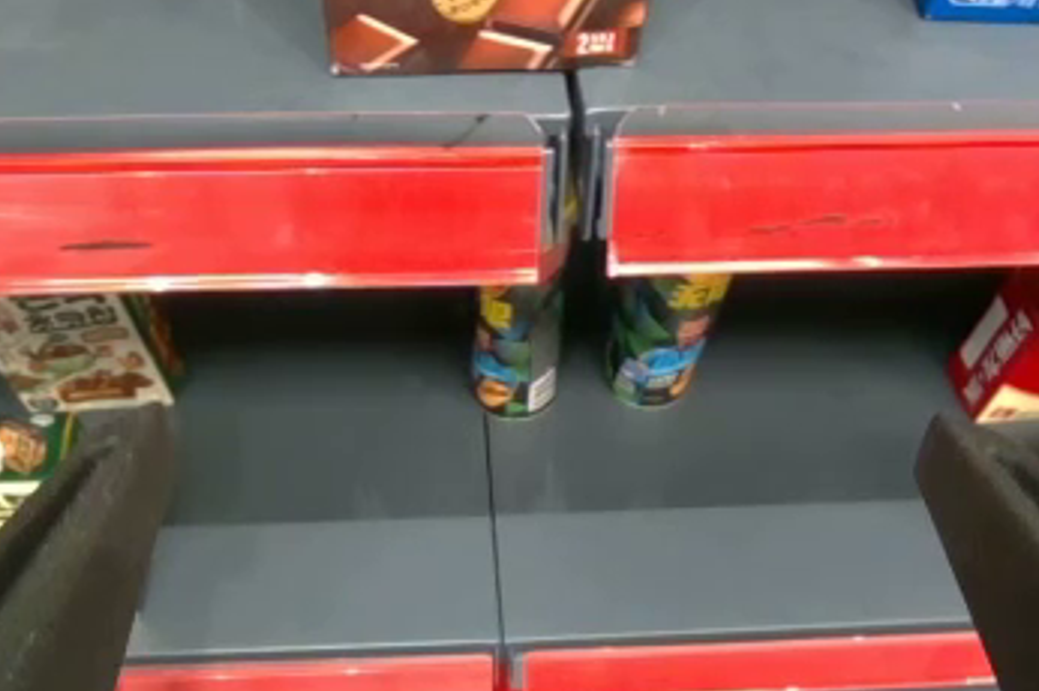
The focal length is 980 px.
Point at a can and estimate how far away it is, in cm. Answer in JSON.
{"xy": [662, 304], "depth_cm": 60.6}
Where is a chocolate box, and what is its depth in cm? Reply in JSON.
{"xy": [448, 1], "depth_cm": 26.8}
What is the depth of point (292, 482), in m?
0.648
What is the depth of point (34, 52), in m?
0.286
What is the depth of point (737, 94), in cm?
28.2
